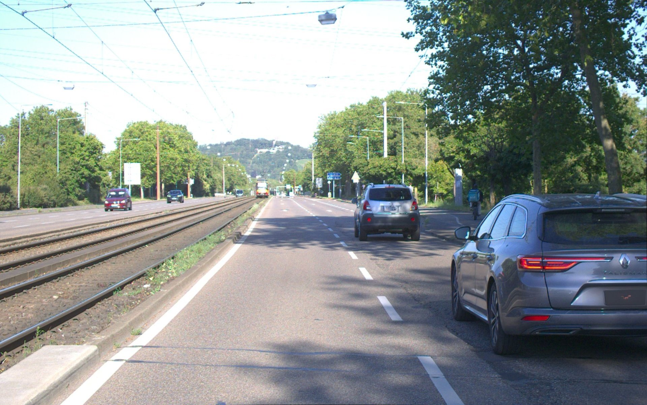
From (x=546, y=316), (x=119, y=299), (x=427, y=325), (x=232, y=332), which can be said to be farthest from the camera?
(x=119, y=299)

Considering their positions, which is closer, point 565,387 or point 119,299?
point 565,387

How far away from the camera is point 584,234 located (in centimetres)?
910

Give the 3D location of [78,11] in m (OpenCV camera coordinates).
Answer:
(-5.58, -4.26, 26.56)

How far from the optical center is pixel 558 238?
29.9 ft

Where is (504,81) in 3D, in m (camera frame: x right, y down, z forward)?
(6.30, -3.97, 39.71)

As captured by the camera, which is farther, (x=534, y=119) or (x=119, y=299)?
(x=534, y=119)

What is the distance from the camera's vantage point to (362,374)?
379 inches

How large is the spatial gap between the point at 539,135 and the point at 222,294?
97.8ft

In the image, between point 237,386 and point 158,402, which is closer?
point 158,402

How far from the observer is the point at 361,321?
541 inches

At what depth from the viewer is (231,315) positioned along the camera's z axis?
46.9 ft

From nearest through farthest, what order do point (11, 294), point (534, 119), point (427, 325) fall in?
point (427, 325), point (11, 294), point (534, 119)

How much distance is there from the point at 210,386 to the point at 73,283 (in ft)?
39.4

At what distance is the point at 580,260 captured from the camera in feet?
29.3

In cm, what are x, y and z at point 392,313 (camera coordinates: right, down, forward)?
(90, 145, 1468)

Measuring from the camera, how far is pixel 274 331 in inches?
502

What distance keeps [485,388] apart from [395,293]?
8639 millimetres

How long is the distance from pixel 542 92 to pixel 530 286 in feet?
102

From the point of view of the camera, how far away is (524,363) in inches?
376

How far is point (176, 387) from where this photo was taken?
8.85 metres

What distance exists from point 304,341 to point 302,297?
4863mm

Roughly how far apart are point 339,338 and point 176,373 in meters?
3.06
